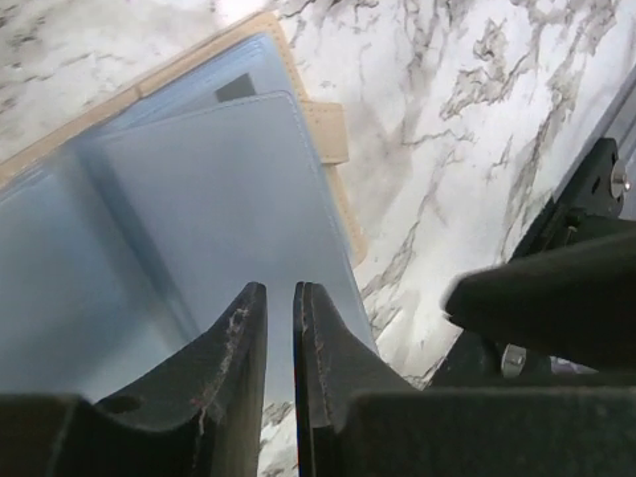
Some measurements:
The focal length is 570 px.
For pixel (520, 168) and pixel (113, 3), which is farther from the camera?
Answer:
pixel (520, 168)
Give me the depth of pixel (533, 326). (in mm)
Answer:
124
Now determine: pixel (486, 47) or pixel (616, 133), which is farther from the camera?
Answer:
pixel (616, 133)
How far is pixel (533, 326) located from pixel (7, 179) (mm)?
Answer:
129
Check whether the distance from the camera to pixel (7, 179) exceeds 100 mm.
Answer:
yes
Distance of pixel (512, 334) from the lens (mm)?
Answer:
128
